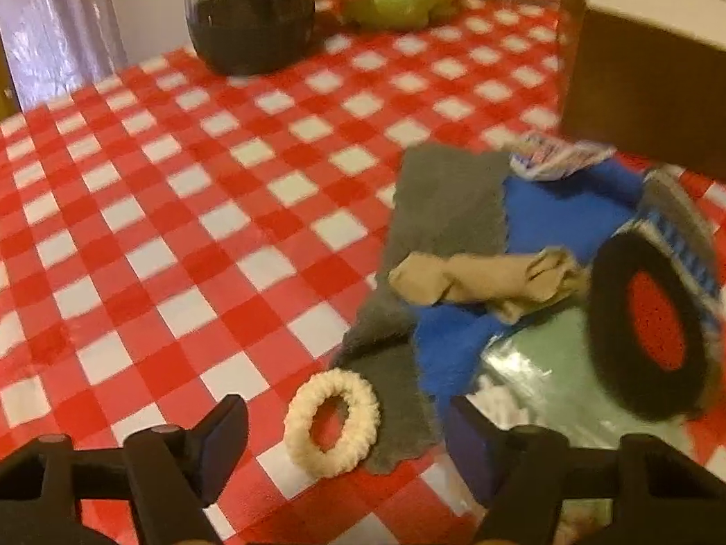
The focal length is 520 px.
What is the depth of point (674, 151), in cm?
35.9
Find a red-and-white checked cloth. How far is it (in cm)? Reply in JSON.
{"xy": [166, 239], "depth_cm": 32.6}
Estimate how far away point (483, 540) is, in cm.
6.1
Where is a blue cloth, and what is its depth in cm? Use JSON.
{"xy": [577, 210], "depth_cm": 32.3}
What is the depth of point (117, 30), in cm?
115.5
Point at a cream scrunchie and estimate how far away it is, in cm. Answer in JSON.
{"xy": [358, 433], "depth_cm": 22.6}
